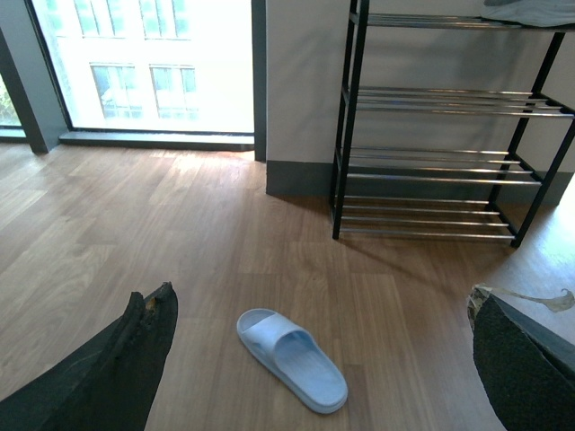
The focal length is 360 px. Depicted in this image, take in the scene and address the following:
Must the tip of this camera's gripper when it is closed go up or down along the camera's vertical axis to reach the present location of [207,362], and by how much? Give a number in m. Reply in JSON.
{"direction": "down", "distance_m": 0.239}

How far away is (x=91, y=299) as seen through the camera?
773mm

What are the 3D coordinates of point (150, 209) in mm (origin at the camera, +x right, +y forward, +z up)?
(-411, 1078, 33)

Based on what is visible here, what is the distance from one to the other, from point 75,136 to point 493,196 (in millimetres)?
1643

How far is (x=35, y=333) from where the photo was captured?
0.698 metres

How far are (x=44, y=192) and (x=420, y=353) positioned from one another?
120.7 cm

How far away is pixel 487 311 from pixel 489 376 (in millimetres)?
16

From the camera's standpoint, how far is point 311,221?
40.42 inches

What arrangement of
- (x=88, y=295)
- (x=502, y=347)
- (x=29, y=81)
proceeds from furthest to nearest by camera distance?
(x=29, y=81), (x=88, y=295), (x=502, y=347)

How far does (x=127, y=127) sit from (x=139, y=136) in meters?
0.189

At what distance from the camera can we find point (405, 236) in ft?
3.167

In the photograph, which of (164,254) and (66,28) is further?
(66,28)

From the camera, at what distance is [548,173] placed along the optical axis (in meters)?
0.837

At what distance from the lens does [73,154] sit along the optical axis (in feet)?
4.626

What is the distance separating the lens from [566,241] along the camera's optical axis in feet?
3.146

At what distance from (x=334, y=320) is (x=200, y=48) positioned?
1.298 m

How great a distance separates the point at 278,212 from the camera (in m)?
1.063

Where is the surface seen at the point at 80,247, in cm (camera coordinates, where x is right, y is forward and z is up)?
(-53.5, 92.3, -7.0)

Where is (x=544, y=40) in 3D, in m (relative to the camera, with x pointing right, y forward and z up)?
(0.638, 0.878, 0.444)

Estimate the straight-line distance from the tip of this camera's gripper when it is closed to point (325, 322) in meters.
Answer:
0.654

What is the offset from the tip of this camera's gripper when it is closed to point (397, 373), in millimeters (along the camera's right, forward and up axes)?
(189, 535, -253)

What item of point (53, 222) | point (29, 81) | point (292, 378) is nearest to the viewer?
point (292, 378)

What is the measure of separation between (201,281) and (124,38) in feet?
3.995

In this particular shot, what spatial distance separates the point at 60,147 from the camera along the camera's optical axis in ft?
4.819

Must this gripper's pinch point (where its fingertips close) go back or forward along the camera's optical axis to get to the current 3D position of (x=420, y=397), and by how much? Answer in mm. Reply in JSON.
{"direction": "forward", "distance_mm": 503}

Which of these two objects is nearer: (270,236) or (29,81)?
(270,236)

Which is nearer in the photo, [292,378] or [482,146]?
[292,378]
